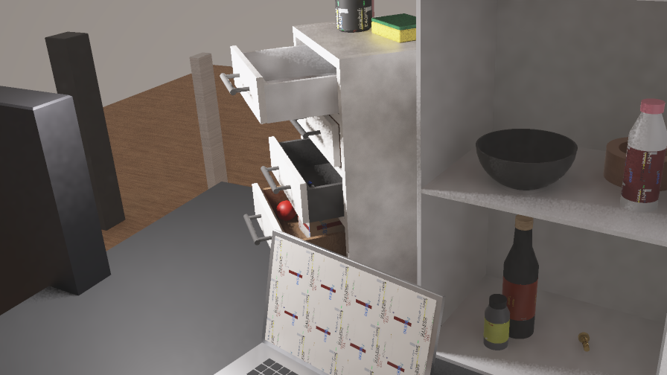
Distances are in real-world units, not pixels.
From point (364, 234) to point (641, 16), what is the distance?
23.01 inches

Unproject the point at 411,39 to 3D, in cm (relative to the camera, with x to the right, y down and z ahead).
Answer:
(13.7, -26.0, 119.8)

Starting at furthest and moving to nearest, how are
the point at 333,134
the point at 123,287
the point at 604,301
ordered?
the point at 123,287, the point at 604,301, the point at 333,134

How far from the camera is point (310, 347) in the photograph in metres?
1.174

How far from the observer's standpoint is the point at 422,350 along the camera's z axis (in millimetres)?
1020

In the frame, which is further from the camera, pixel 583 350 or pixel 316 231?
pixel 316 231

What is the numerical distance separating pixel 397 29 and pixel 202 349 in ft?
2.237

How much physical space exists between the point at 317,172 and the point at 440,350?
0.456 m

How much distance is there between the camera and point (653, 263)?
1221 millimetres

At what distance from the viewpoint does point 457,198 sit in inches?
41.74

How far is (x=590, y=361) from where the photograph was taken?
1166mm

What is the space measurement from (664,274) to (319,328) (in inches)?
24.53

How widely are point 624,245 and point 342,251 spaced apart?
515 millimetres

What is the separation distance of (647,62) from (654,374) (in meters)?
0.514

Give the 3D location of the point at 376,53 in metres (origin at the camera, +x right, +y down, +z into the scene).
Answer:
(0.071, -0.221, 1.127)

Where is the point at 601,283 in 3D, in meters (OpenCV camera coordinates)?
(0.508, 0.182, 1.294)

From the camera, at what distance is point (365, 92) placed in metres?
1.142

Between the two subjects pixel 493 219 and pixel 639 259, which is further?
pixel 493 219

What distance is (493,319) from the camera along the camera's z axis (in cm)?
118.4

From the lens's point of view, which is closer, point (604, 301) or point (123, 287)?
point (604, 301)

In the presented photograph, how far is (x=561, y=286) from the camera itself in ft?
4.412

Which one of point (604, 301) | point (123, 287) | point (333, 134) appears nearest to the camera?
point (333, 134)

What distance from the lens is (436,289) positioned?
4.030 feet
